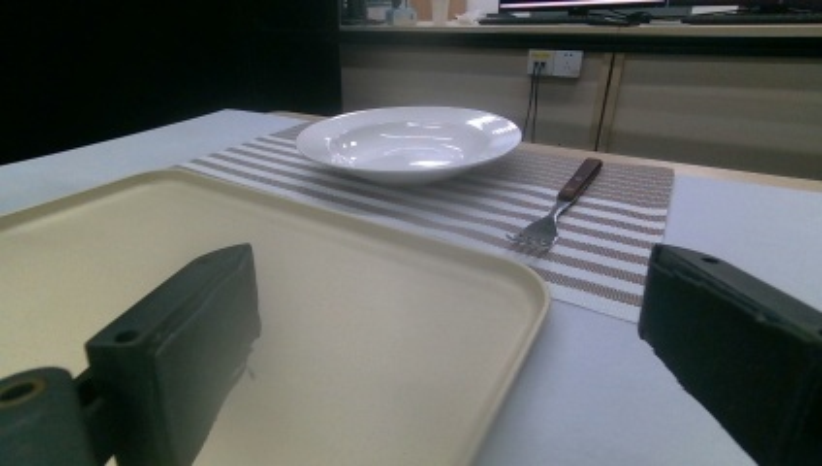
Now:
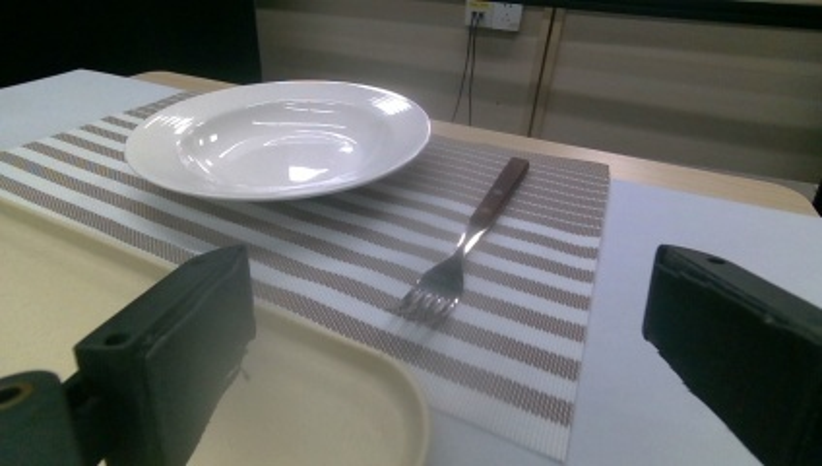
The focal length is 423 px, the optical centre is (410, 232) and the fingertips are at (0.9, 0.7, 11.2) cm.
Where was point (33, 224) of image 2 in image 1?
[241, 196]
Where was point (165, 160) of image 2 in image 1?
[325, 153]
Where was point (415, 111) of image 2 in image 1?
[508, 127]
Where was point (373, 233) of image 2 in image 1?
[480, 205]
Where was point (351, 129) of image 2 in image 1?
[455, 139]
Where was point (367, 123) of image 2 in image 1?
[468, 135]
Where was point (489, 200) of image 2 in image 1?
[572, 184]
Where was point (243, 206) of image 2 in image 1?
[378, 188]
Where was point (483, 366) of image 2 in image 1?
[580, 277]
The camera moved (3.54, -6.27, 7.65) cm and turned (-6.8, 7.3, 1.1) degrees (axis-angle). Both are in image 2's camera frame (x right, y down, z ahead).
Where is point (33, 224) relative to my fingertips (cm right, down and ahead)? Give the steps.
In image 1: (241, 196)
Lens distortion: small
Without the rotation = (241, 196) rotated by (6.8, -7.3, -1.1) degrees = (170, 145)
Shift in x = 170 - 33 = 137 px
Pixels from centre = 170 - 410 = -240 px
Depth = (focal length * move right - pixels from centre * move ahead) / shift = (423 * 3.54 - (-240) * 7.65) / 137 = (1497.42 - (-1836)) / 137 = 3333.42 / 137 = 24.3 cm
Right of the camera ~ -21.9 cm
Down from the camera ~ -0.5 cm
Offset = (right, down, depth) - fingertips = (-21.9, -0.5, 24.3) - (0.9, 0.7, 11.2) = (-22.8, -1.2, 13.1) cm
Would the fingertips close on that exact spot? no
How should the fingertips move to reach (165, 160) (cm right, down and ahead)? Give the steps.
In image 1: (325, 153)
Lens distortion: small
Without the rotation = (325, 153) rotated by (6.8, -7.3, -1.1) degrees = (261, 98)
Shift in x = 261 - 165 = 96 px
Pixels from centre = 261 - 410 = -149 px
Depth = (focal length * move right - pixels from centre * move ahead) / shift = (423 * 3.54 - (-149) * 7.65) / 96 = (1497.42 - (-1139.85)) / 96 = 2637.27 / 96 = 27.5 cm
Right of the camera = (x - centre x) * depth / focal length = (165 - 410) * 27.5 / 423 = -15.9 cm
Down from the camera = (y - centre y) * depth / focal length = (160 - 232) * 27.5 / 423 = -4.7 cm
Offset = (right, down, depth) - fingertips = (-15.9, -4.7, 27.5) - (0.9, 0.7, 11.2) = (-16.8, -5.4, 16.3) cm
Would the fingertips close on that exact spot? no
